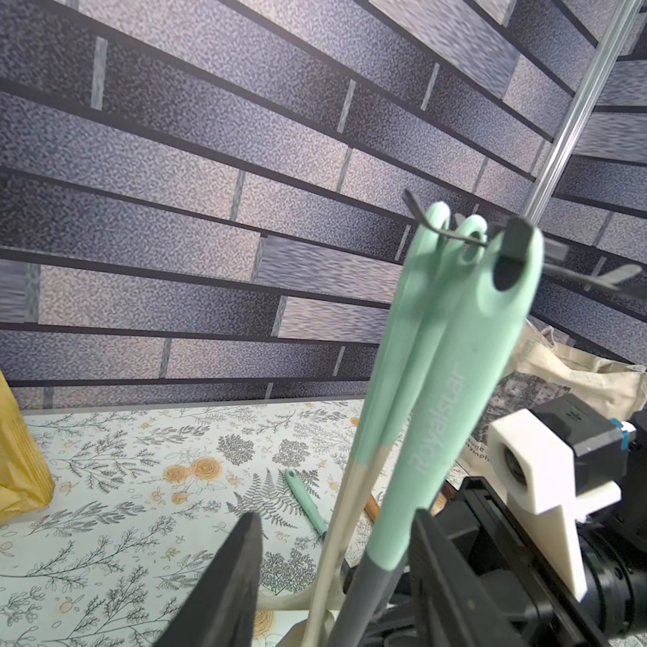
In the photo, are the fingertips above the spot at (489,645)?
Yes

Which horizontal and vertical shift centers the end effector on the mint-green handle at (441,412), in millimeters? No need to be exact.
Right 35 millimeters and up 12 millimeters

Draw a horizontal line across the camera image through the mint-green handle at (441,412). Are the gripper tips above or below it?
Below

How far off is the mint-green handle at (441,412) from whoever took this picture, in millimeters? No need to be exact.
Approx. 116 millimeters

